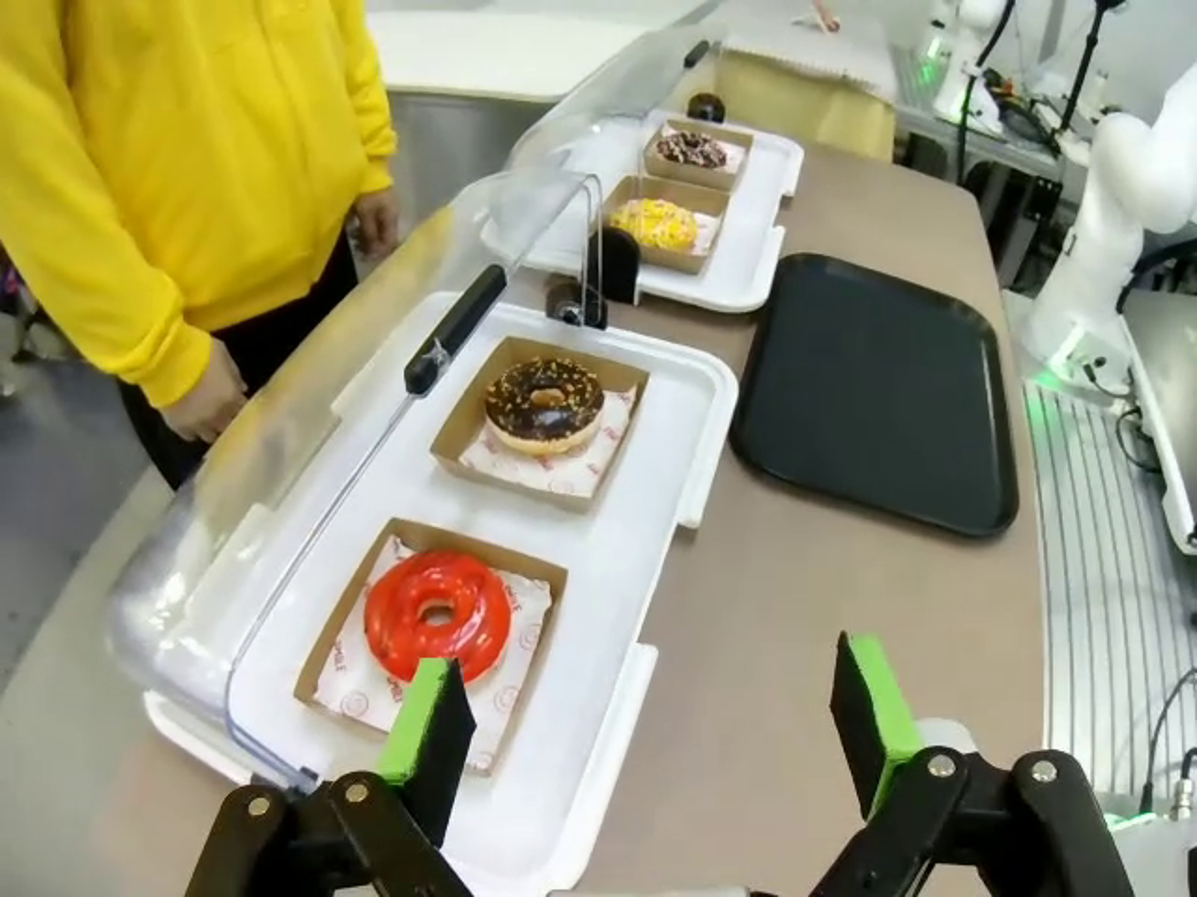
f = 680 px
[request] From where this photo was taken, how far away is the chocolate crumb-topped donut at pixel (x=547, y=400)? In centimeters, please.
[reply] 53.3 cm, roughly.
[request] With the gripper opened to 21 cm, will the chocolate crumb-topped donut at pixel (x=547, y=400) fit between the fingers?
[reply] yep
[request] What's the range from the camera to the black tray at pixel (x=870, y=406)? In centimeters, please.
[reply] Close to 58.8 cm.
